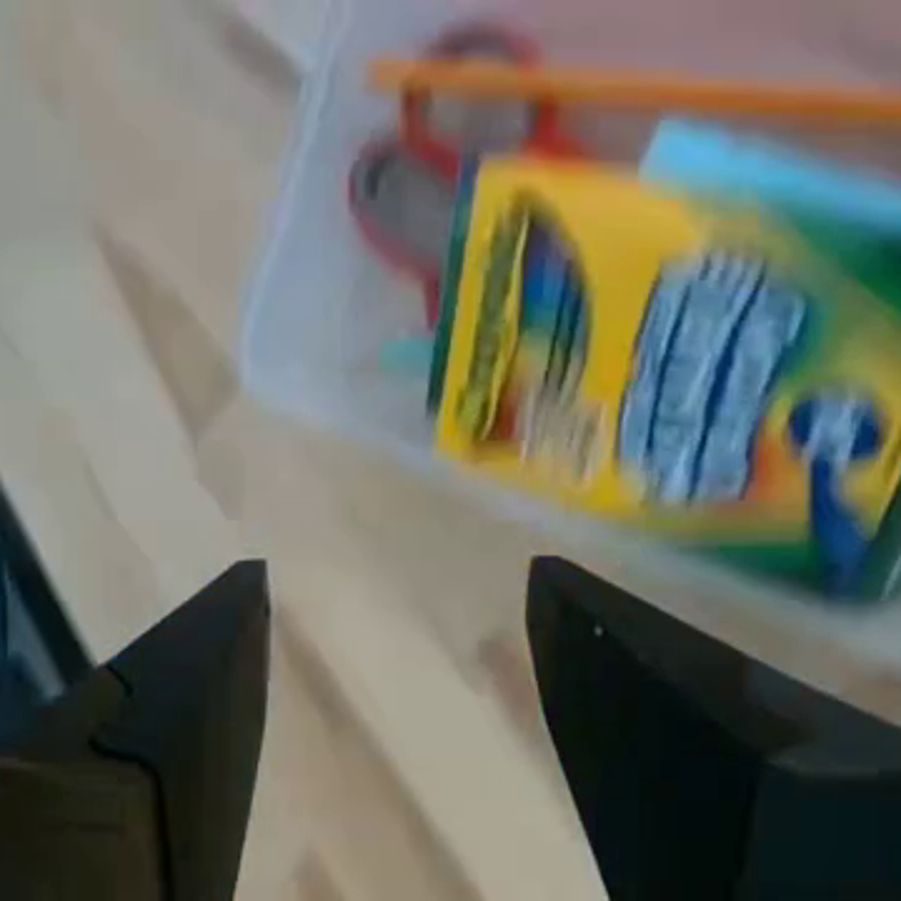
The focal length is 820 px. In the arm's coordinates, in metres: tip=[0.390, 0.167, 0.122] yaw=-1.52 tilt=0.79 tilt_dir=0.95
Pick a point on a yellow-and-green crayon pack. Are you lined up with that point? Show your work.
Yellow-and-green crayon pack: at (694, 351)
Going straight down, the gripper lands at: (676, 562)
Error right in the image ≈ 0.017 m
Error up in the image ≈ 0.044 m
Image right, in the arm's axes = (cos(yaw), sin(yaw)) = (cos(-1.52), sin(-1.52)) = (0.051, -0.999)
Image up, in the arm's axes = (-sin(yaw), cos(yaw)) = (0.999, 0.051)
Move = error right × image right + error up × image up = 0.017 × (0.051, -0.999) + 0.044 × (0.999, 0.051) = (0.045, -0.015) m
New position = tip + move = (0.390, 0.167) + (0.045, -0.015) = (0.435, 0.152) m
Distance to move = √(0.045² + (-0.015)²) = 0.047 m
Lined up (within 0.02 m)? 0.047 ≥ 0.02, so no
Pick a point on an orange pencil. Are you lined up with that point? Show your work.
Orange pencil: at (719, 101)
Going straight down, the gripper lands at: (676, 562)
Error right in the image ≈ 0.016 m
Error up in the image ≈ 0.116 m
Image right, in the arm's axes = (cos(yaw), sin(yaw)) = (cos(-1.52), sin(-1.52)) = (0.051, -0.999)
Image up, in the arm's axes = (-sin(yaw), cos(yaw)) = (0.999, 0.051)
Move = error right × image right + error up × image up = 0.016 × (0.051, -0.999) + 0.116 × (0.999, 0.051) = (0.117, -0.010) m
New position = tip + move = (0.390, 0.167) + (0.117, -0.010) = (0.507, 0.157) m
Distance to move = √(0.117² + (-0.010)²) = 0.117 m
Lined up (within 0.02 m)? 0.117 ≥ 0.02, so no
